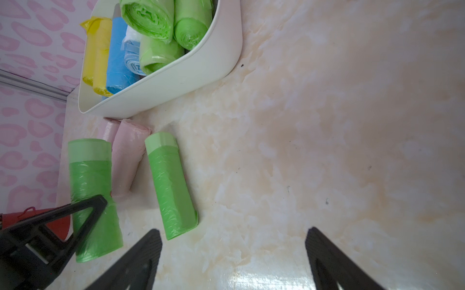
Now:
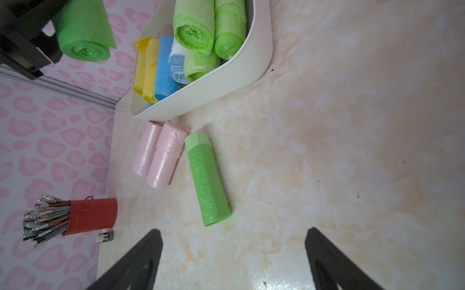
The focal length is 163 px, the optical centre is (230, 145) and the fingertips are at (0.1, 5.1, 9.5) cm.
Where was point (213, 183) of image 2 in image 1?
[177, 190]
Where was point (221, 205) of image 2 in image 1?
[186, 214]
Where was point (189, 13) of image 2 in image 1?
out of view
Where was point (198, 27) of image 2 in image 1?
[152, 8]
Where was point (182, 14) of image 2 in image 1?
out of view
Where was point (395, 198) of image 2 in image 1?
[361, 204]
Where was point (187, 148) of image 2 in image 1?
[147, 150]
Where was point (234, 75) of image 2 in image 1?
[199, 69]
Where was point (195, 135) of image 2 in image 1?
[157, 135]
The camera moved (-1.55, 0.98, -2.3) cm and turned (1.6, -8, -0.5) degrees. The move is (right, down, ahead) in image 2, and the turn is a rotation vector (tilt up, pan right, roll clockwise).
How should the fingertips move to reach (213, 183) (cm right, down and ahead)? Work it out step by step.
Same point in image 1: (177, 190)
Lens distortion: small
Corrected for the turn = (177, 190) rotated by (-1.6, 8, 0.5) degrees = (201, 193)
Shift in x = 201 − 213 = -12 px
Pixels from centre = 201 − 230 = -29 px
Depth = (focal length × move right − pixels from centre × move ahead) ÷ shift = (163 × (-1.55) − (-29) × (-2.3)) ÷ (-12) = (-252.65 − 66.7) ÷ (-12) = -319.35 ÷ (-12) = 26.6 cm
Right of the camera ≈ -2.7 cm
Down from the camera ≈ 5.8 cm
From the fingertips = (right, down, depth) − fingertips = (-2.7, 5.8, 26.6) − (0.1, 5.1, 9.5) = (-2.8, 0.7, 17.1) cm
Would closing now pinch that exact spot? no
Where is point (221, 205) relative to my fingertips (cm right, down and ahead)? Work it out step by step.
Same point in image 1: (186, 214)
Lens distortion: small
Corrected for the turn = (186, 214) rotated by (-1.6, 8, 0.5) degrees = (209, 217)
Shift in x = 209 − 221 = -12 px
Pixels from centre = 209 − 230 = -21 px
Depth = (focal length × move right − pixels from centre × move ahead) ÷ shift = (163 × (-1.55) − (-21) × (-2.3)) ÷ (-12) = (-252.65 − 48.3) ÷ (-12) = -300.95 ÷ (-12) = 25.1 cm
Right of the camera ≈ -1.3 cm
Down from the camera ≈ 8.5 cm
From the fingertips = (right, down, depth) − fingertips = (-1.3, 8.5, 25.1) − (0.1, 5.1, 9.5) = (-1.4, 3.4, 15.6) cm
Would closing now pinch that exact spot? no
